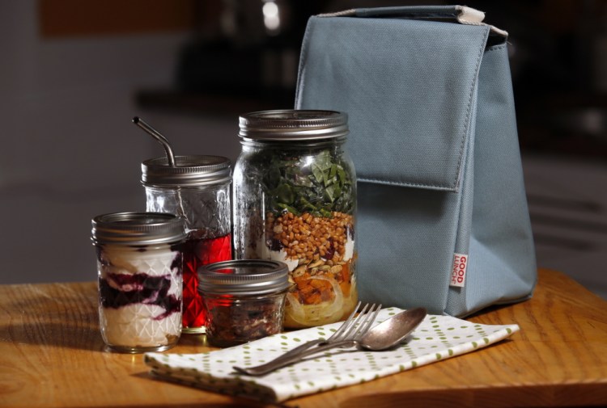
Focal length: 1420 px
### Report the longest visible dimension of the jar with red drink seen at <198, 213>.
142mm.

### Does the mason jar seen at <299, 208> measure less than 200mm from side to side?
Yes.

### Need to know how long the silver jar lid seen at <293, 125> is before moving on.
86mm.

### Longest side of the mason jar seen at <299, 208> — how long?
173mm.

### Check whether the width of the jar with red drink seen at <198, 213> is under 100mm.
Yes.

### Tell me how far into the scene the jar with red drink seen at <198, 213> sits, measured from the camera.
1147mm.

